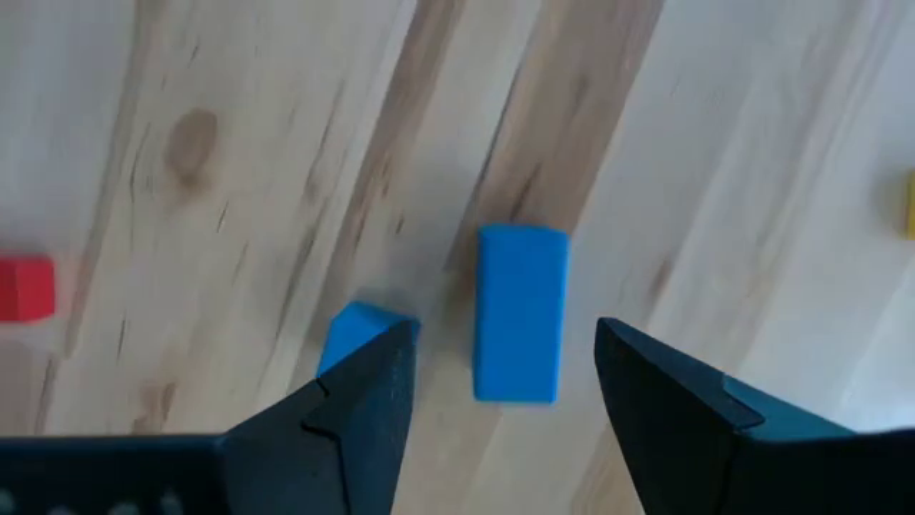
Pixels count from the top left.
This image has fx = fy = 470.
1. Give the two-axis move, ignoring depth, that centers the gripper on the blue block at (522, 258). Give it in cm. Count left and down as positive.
[-0.8, 0.0]
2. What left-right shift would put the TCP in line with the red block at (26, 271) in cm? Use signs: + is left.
18.2
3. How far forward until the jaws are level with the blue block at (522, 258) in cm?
5.3
